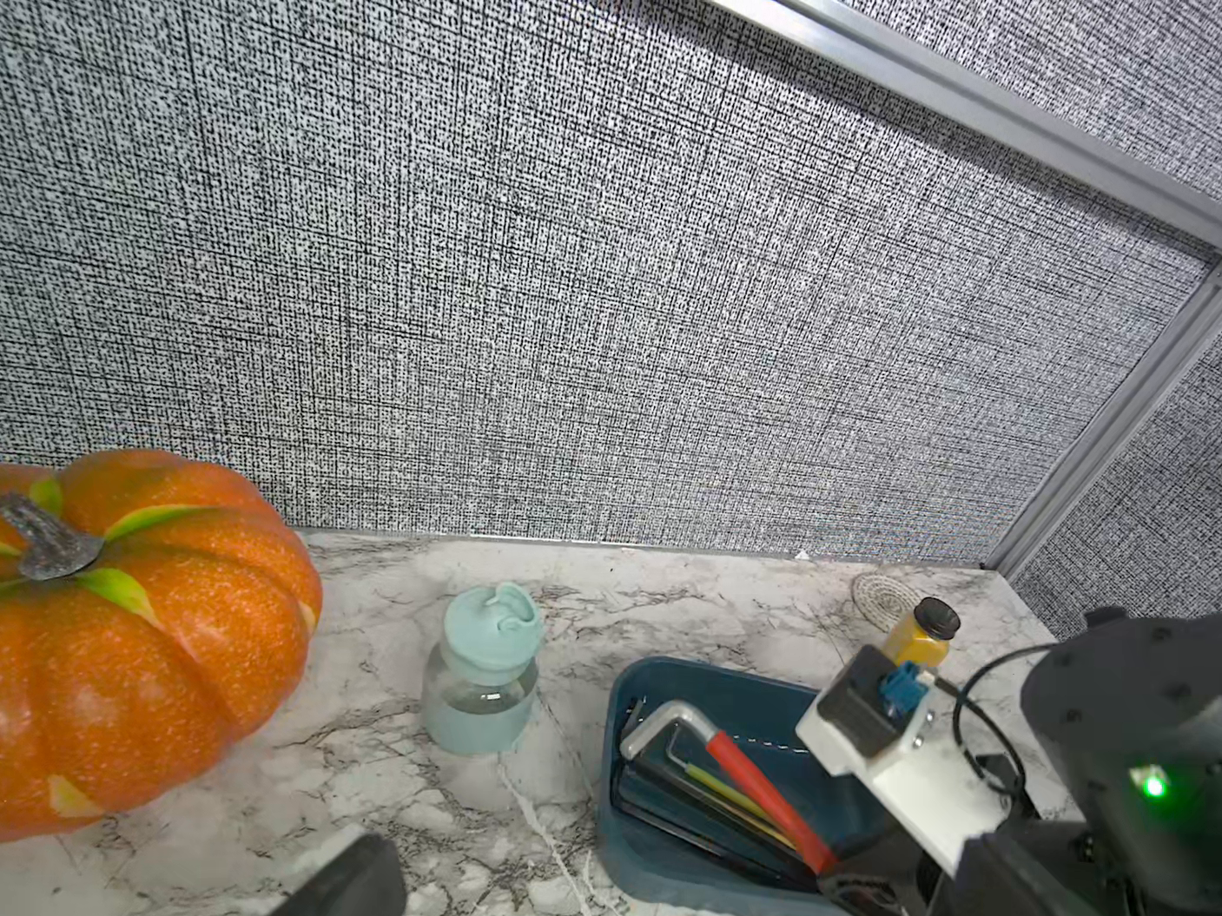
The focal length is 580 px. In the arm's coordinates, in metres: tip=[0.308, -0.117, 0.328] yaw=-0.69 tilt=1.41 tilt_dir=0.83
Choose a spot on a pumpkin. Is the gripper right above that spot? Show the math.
Pumpkin: at (44, 670)
Going straight down, the gripper lands: below the image
Gap right in the image ≈ -0.239 m
Gap up in the image ≈ 0.132 m
Image right, in the arm's axes = (cos(yaw), sin(yaw)) = (cos(-0.69), sin(-0.69)) = (0.771, -0.637)
Image up, in the arm's axes = (-sin(yaw), cos(yaw)) = (0.637, 0.771)
Move = gap right · image right + gap up · image up = -0.239 · (0.771, -0.637) + 0.132 · (0.637, 0.771) = (-0.100, 0.254) m
Target = tip + move = (0.308, -0.117) + (-0.100, 0.254) = (0.208, 0.137) m
Distance to move = √((-0.100)² + 0.254²) = 0.273 m
Lined up (within 0.02 m)? 0.273 ≥ 0.02, so no
